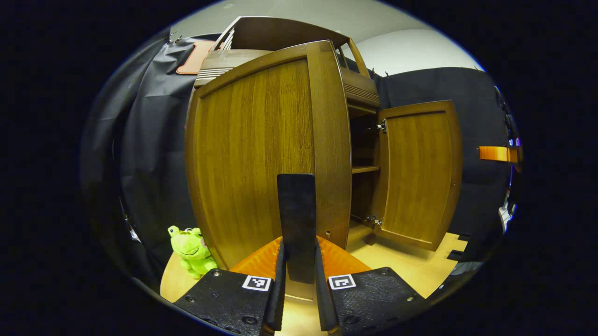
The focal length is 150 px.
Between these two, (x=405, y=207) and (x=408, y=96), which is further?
(x=408, y=96)

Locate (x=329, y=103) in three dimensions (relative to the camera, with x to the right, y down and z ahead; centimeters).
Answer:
(2.9, -7.2, 12.7)

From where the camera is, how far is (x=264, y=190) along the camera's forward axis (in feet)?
0.530

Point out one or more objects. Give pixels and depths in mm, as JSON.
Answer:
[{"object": "green frog toy", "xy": [191, 247], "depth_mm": 284}]

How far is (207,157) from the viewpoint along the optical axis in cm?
19.7

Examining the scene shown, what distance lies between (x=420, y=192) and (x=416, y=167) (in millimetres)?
82

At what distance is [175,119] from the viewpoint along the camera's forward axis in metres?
0.436

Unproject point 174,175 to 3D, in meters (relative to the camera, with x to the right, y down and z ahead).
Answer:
(-0.515, 0.024, 0.467)

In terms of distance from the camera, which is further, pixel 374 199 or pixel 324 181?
pixel 374 199

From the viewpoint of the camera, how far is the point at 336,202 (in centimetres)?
13.2

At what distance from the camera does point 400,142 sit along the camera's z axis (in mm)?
362

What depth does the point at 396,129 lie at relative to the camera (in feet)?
1.196

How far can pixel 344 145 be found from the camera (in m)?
0.126

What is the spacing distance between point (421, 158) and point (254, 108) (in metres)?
0.418

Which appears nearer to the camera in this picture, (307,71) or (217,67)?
(307,71)

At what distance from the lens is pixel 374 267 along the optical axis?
36.7cm

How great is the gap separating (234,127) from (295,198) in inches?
5.31

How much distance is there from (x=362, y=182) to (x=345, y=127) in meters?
0.496
